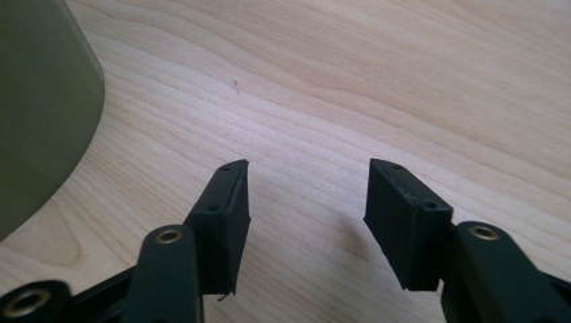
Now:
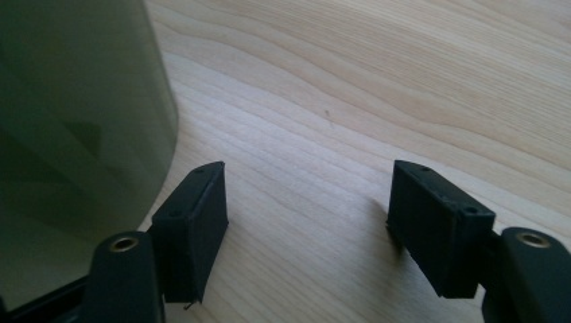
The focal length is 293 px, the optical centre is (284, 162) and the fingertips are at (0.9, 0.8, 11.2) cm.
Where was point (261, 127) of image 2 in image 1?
[177, 97]
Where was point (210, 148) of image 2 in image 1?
[132, 116]
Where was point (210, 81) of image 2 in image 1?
[135, 59]
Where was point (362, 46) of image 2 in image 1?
[275, 24]
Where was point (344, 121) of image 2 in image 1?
[248, 89]
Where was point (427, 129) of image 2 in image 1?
[319, 93]
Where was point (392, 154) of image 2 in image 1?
[287, 114]
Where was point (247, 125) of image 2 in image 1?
[165, 96]
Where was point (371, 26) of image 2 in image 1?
[285, 6]
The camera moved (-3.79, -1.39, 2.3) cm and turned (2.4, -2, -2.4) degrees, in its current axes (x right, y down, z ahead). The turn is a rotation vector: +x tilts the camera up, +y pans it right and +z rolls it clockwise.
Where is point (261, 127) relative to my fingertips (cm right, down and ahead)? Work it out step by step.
Match in image 1: (177, 97)
Lens distortion: small
Without the rotation = (177, 97) rotated by (-2.4, 2, 2.4) degrees = (192, 106)
Shift in x = 192 - 261 = -69 px
Pixels from centre = 192 - 284 = -92 px
Depth = (focal length * move right - pixels from centre * move ahead) / shift = (293 * (-3.79) - (-92) * 2.3) / (-69) = (-1110.47 - (-211.6)) / (-69) = -898.87 / (-69) = 13.0 cm
Right of the camera = (x - centre x) * depth / focal length = (261 - 284) * 13.0 / 293 = -1.0 cm
Down from the camera = (y - centre y) * depth / focal length = (127 - 162) * 13.0 / 293 = -1.6 cm
Offset = (right, down, depth) - fingertips = (-1.0, -1.6, 13.0) - (0.9, 0.8, 11.2) = (-1.9, -2.4, 1.8) cm
Between the fingers? no
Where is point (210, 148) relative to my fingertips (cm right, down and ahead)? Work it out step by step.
Match in image 1: (132, 116)
Lens distortion: small
Without the rotation = (132, 116) rotated by (-2.4, 2, 2.4) degrees = (147, 123)
Shift in x = 147 - 210 = -63 px
Pixels from centre = 147 - 284 = -137 px
Depth = (focal length * move right - pixels from centre * move ahead) / shift = (293 * (-3.79) - (-137) * 2.3) / (-63) = (-1110.47 - (-315.1)) / (-63) = -795.37 / (-63) = 12.6 cm
Right of the camera = (x - centre x) * depth / focal length = (210 - 284) * 12.6 / 293 = -3.2 cm
Down from the camera = (y - centre y) * depth / focal length = (148 - 162) * 12.6 / 293 = -0.6 cm
Offset = (right, down, depth) - fingertips = (-3.2, -0.6, 12.6) - (0.9, 0.8, 11.2) = (-4.1, -1.4, 1.4) cm
Between the fingers? no
